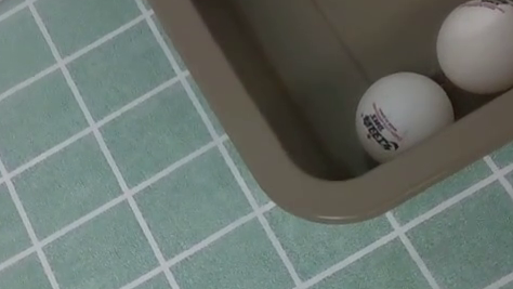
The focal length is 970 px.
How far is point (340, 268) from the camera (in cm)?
41.2
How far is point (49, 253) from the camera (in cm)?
44.4
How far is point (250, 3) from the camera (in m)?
0.463
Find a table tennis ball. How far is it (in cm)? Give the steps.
Location: (405, 109)
Edge pixels: (358, 135), (440, 86)
Apparent size = √((440 − 358)² + (135 − 86)²) = 96 px
Actual size ≈ 4.0 cm
Depth = focal length × actual size ÷ apparent size = 970 × 4.0 ÷ 96 = 40.4 cm
